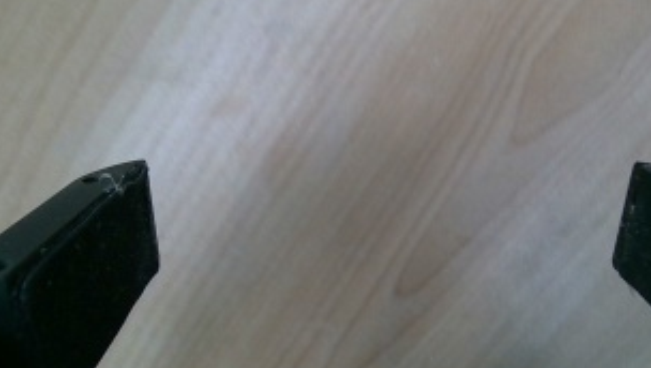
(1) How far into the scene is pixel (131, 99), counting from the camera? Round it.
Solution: 14 centimeters
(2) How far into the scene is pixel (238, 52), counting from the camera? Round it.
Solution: 14 centimeters
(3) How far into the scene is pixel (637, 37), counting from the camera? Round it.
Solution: 13 centimeters
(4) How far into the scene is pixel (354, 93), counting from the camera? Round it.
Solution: 14 centimeters
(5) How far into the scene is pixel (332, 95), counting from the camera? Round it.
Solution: 14 centimeters
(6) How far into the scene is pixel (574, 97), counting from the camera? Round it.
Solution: 13 centimeters
